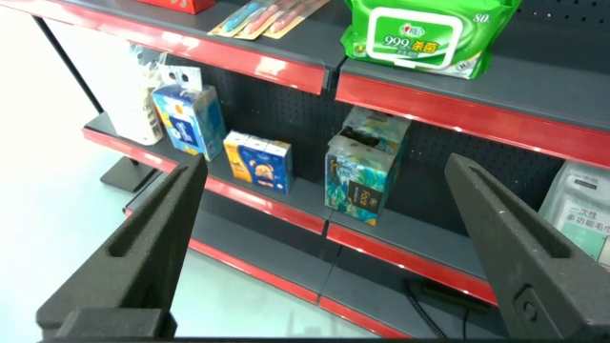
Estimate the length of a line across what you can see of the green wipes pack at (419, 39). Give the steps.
True size ≈ 20.9 cm
Edges: (341, 39), (493, 39)
Apparent size = 493 - 341 = 152 px
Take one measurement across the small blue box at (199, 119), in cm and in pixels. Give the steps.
True size ≈ 15.1 cm
Edges: (167, 128), (221, 114)
Apparent size = √((221 - 167)² + (128 - 114)²) = 56 px
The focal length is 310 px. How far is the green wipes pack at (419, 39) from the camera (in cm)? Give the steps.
Distance from the camera = focal length × true size / apparent size = 310 × 20.9 / 152 = 42.6 cm
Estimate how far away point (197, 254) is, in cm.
122.3
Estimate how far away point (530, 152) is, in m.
0.68
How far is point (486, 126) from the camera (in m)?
0.40
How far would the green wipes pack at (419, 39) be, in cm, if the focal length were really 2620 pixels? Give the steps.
Distance from the camera = focal length × true size / apparent size = 2620 × 20.9 / 152 = 360.2 cm
